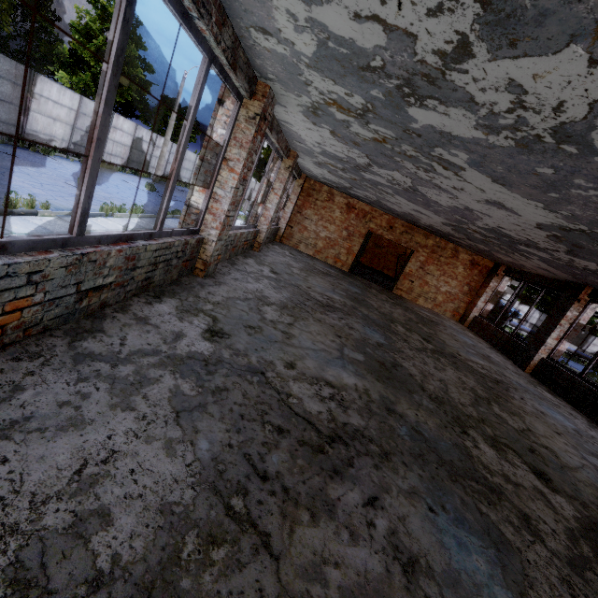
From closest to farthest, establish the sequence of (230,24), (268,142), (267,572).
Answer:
(267,572) < (230,24) < (268,142)

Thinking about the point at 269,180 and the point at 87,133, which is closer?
the point at 269,180

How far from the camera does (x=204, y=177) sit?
16.0ft

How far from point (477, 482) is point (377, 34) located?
13.9 feet

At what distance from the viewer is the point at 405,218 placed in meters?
12.6

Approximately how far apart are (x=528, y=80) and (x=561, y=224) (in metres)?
3.69

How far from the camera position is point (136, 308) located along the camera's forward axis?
3.45 m

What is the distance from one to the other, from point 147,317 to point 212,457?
1931mm

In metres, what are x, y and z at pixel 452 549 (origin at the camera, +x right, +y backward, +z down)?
(1.14, -2.21, 1.85)

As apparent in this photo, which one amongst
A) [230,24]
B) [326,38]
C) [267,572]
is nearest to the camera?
[267,572]

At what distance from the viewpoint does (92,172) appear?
7.93 feet

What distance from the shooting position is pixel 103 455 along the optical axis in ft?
5.86

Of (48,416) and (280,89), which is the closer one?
(48,416)

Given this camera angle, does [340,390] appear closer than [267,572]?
No

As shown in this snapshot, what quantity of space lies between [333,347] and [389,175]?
13.6 feet

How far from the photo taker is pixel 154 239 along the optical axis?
3.74m

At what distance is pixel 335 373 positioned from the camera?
4059 mm

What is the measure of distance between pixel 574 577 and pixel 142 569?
3.34m

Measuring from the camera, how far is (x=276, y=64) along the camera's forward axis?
3.66 meters

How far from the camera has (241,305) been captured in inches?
193

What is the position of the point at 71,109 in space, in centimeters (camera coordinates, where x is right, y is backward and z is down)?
(-1341, -1762, -1115)

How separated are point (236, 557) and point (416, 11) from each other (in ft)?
11.4

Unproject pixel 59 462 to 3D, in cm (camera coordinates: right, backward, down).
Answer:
(-133, -165, 90)
